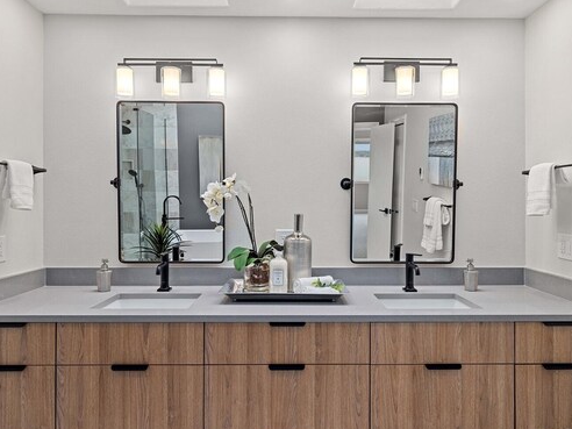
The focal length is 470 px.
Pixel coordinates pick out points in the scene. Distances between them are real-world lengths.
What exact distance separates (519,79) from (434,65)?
467 mm

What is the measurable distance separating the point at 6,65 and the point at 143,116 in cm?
64

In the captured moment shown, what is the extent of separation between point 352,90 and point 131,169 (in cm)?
122

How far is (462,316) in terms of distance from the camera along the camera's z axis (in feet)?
5.97

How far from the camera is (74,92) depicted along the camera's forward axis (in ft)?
8.09

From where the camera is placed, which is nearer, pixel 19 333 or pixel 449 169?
pixel 19 333

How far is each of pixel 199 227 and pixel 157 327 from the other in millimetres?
728

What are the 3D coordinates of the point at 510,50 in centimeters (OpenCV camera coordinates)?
(120, -87, 247)

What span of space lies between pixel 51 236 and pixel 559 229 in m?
2.54

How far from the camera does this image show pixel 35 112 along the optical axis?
94.6 inches

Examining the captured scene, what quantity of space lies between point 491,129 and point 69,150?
2242 mm

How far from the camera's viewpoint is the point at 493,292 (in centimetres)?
233

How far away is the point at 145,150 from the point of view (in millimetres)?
2453

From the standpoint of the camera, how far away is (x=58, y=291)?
2.35 metres

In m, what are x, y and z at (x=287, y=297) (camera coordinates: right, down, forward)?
(0.01, 0.36, 2.06)

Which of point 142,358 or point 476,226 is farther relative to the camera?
point 476,226

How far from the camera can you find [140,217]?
2.46m

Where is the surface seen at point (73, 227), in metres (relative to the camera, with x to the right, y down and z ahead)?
(-1.12, 0.07, 2.49)

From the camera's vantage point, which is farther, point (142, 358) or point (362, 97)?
point (362, 97)

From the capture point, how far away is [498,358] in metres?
1.83

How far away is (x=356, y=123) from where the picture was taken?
2.45 metres
